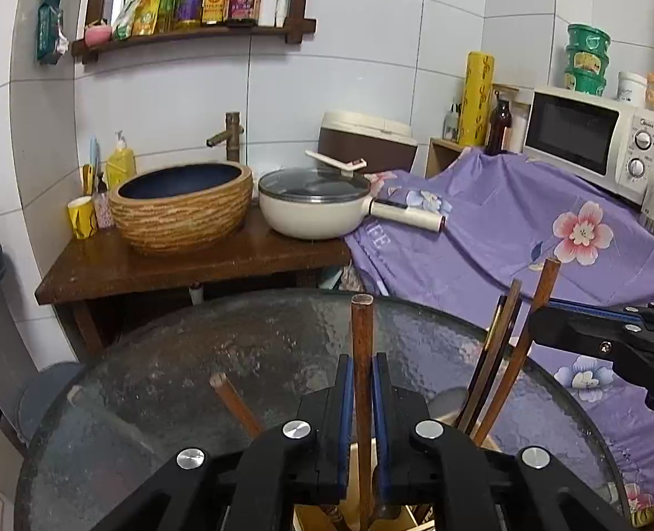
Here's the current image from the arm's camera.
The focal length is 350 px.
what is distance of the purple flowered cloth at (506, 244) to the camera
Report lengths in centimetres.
79.3 centimetres
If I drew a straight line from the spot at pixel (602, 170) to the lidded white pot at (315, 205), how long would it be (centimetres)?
74.7 centimetres
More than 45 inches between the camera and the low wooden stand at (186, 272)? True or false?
False
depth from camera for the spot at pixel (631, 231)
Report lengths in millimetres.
530 millimetres
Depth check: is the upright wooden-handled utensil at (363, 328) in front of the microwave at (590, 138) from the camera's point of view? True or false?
True
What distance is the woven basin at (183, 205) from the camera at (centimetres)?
67.7 centimetres
